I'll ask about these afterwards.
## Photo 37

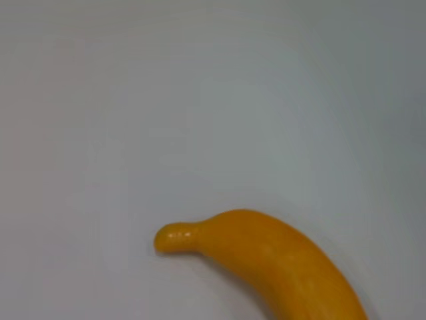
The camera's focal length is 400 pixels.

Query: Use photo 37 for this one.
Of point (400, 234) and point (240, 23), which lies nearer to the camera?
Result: point (400, 234)
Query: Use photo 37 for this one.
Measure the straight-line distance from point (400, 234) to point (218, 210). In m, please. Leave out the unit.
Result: 0.105
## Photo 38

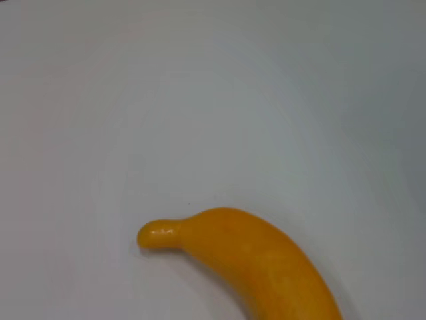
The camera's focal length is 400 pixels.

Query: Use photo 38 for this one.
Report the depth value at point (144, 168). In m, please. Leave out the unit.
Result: 0.274
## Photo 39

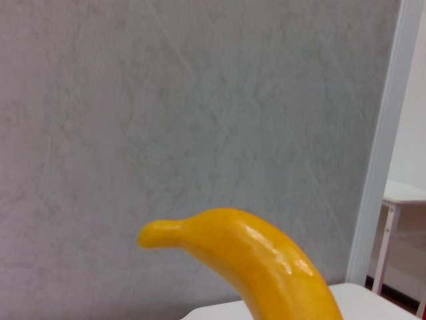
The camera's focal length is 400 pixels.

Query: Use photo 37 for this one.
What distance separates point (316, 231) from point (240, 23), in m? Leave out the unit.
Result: 0.228
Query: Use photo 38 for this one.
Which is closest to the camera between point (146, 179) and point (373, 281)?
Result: point (373, 281)
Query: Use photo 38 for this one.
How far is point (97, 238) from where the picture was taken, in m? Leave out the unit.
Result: 0.242
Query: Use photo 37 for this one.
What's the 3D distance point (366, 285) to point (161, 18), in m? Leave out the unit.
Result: 0.303
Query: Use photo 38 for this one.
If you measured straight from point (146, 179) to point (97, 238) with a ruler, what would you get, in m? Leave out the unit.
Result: 0.049
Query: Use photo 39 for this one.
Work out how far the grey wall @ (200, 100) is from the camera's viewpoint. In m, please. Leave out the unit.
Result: 0.600
